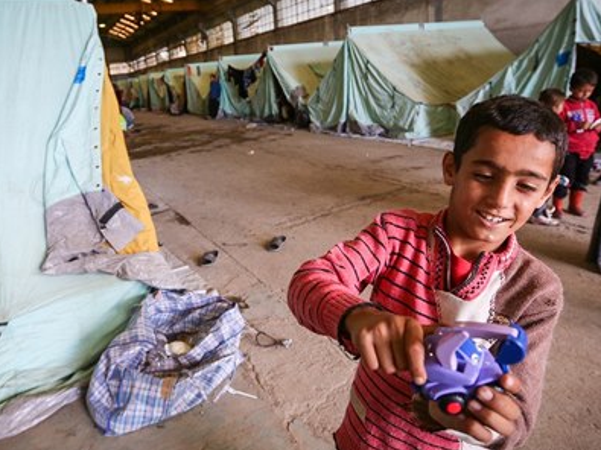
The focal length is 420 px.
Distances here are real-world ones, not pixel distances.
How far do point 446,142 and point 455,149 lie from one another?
263 inches

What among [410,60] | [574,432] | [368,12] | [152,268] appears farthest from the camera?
[368,12]

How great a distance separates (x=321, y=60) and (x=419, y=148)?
4.83m

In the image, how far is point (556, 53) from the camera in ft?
19.0

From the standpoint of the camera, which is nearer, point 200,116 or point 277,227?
point 277,227

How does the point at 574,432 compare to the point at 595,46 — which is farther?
the point at 595,46

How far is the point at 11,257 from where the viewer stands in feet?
6.54

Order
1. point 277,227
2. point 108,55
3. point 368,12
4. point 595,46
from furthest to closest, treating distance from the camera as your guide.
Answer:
point 108,55, point 368,12, point 595,46, point 277,227

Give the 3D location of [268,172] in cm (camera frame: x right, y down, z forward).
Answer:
(-49, -77, 605)

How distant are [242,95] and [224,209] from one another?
28.3 ft

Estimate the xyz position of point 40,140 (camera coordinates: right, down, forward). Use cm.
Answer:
(-142, -46, 211)

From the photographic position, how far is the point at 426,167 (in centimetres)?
573

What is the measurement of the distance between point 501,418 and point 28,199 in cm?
230

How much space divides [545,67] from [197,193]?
194 inches

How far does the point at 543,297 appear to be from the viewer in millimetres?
854

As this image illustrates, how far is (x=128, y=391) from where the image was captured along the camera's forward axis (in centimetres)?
174

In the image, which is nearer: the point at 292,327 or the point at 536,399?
the point at 536,399

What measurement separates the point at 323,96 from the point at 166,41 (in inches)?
893

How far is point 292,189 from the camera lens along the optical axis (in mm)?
5157

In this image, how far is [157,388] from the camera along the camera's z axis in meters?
1.76

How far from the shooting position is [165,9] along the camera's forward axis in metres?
19.7

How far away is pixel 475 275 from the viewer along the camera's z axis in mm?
855

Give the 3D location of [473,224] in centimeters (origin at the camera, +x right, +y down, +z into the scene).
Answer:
(33, 0, 85)
